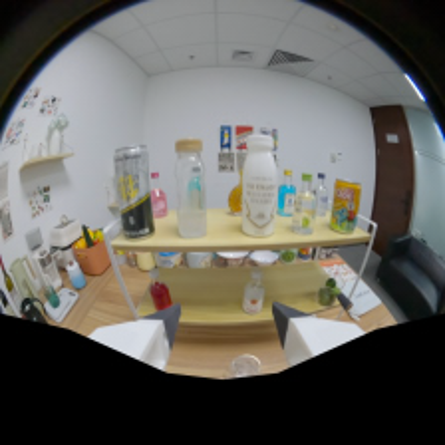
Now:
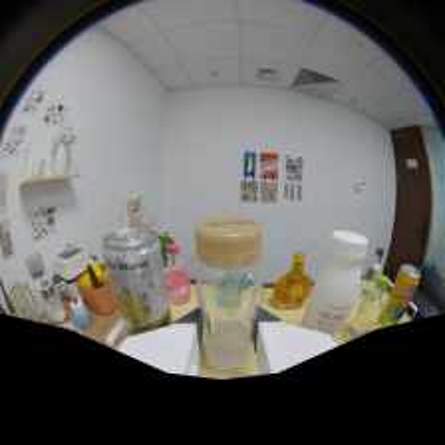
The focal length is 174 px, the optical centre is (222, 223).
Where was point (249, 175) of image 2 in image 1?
[225, 147]
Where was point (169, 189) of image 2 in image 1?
[151, 165]
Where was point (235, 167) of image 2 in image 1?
[212, 140]
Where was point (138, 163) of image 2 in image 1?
[120, 143]
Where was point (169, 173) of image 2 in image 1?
[150, 150]
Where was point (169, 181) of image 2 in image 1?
[150, 158]
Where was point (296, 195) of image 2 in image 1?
hidden
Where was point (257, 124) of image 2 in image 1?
[232, 100]
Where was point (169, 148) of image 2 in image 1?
[149, 127]
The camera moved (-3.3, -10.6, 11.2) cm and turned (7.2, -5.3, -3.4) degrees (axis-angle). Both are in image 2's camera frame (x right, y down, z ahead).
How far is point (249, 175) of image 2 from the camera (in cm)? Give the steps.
Match in image 1: (225, 147)
Lens distortion: too large to triangulate
Depth by eye ~ 185.6 cm
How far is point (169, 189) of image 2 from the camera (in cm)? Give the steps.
Match in image 1: (151, 165)
Lens distortion: too large to triangulate
Depth by eye ~ 197.4 cm
